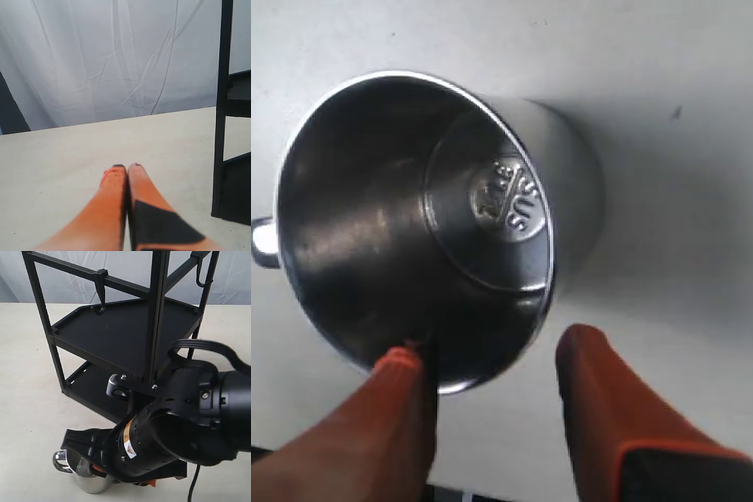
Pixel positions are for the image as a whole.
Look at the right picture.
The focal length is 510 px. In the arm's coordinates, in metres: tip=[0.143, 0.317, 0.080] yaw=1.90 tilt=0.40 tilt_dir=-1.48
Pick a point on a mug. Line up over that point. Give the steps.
Mug: at (414, 219)
Where the gripper would land: (586, 261)
Offset right in the image ≈ -0.067 m
Offset up in the image ≈ 0.012 m
Image right, in the arm's axes = (cos(yaw), sin(yaw)) = (cos(1.90), sin(1.90)) = (-0.323, 0.946)
Image up, in the arm's axes = (-sin(yaw), cos(yaw)) = (-0.946, -0.323)
Move = offset right × image right + offset up × image up = -0.067 × (-0.323, 0.946) + 0.012 × (-0.946, -0.323) = (0.010, -0.067) m
Goal = tip + move = (0.143, 0.317) + (0.010, -0.067) = (0.153, 0.250) m
Length of the move = √(0.010² + (-0.067)²) = 0.068 m
Lined up already (within 0.02 m)? 0.068 ≥ 0.02, so no
